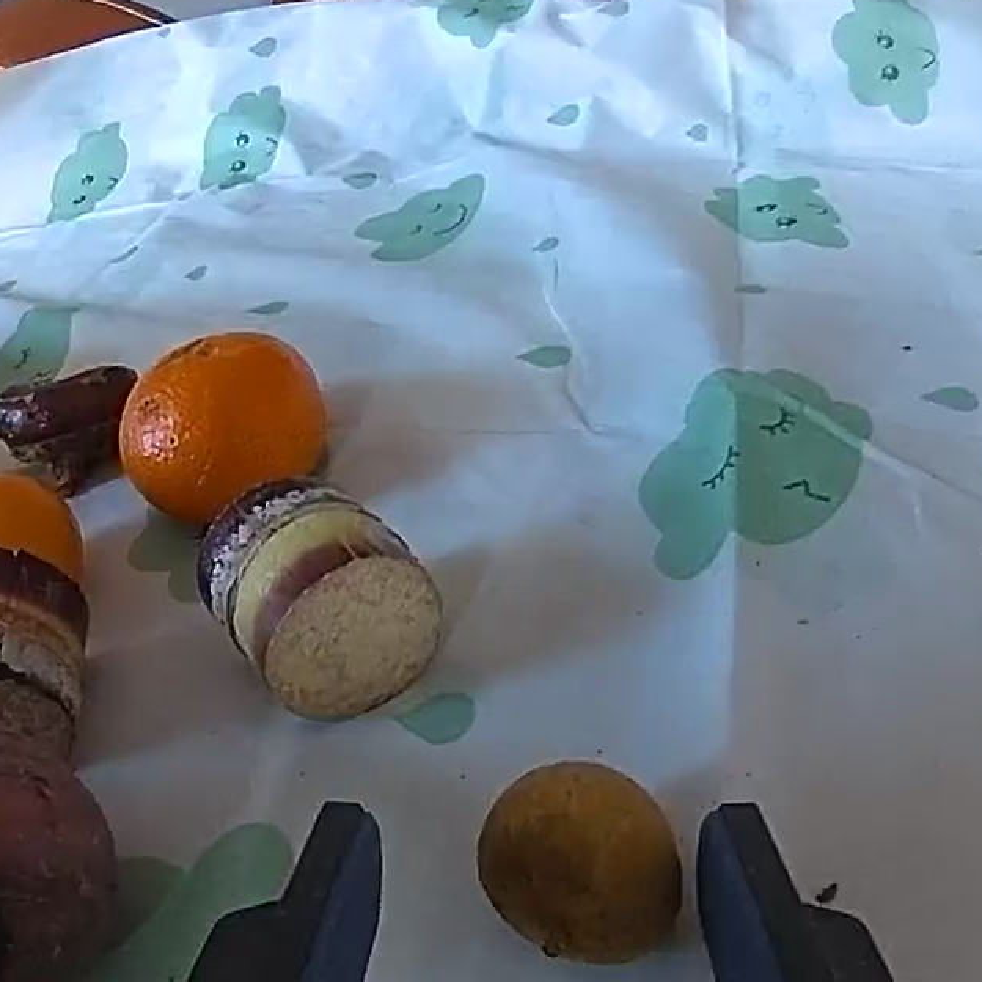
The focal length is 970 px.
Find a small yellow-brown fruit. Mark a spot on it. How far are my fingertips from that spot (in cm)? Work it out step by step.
Where the fingertips would meet: pixel (540, 847), depth ≈ 12.9 cm
Small yellow-brown fruit: pixel (577, 849), depth ≈ 11.7 cm
Ahead = object depth − fingertip depth = 11.7 − 12.9 = -1.2 cm
Right of the fingertips ≈ 0.5 cm
Down from the fingertips ≈ -0.3 cm
Distance = √(ahead² + right² + down²) = √((-1.2)² + 0.5² + (-0.3)²) = 1.3 cm
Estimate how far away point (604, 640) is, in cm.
17.0
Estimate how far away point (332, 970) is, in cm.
9.5
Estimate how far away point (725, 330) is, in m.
0.227
